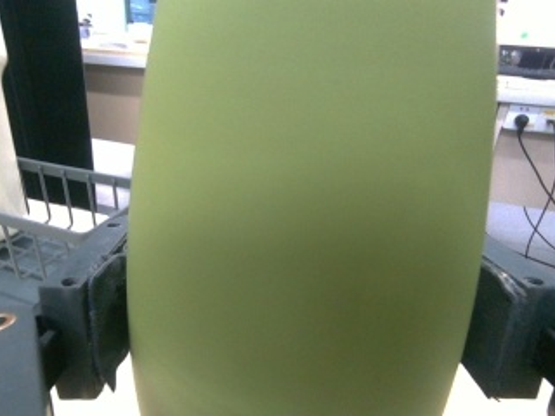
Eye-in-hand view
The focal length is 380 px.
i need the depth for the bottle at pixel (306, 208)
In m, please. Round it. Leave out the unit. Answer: 0.05
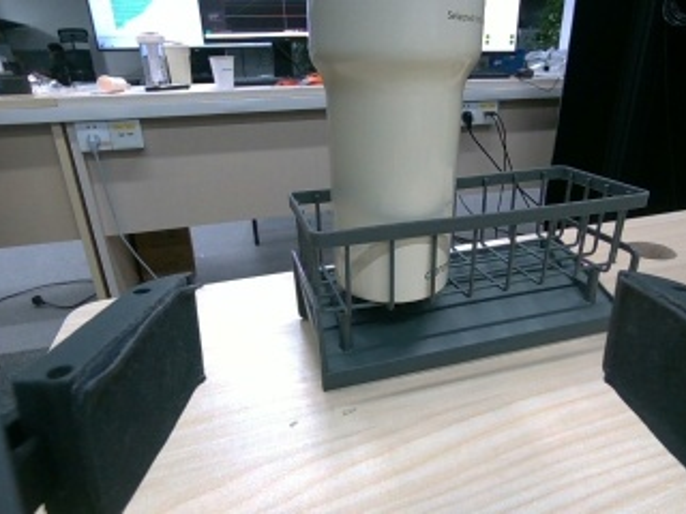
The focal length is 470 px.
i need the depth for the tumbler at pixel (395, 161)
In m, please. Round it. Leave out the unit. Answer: 0.26
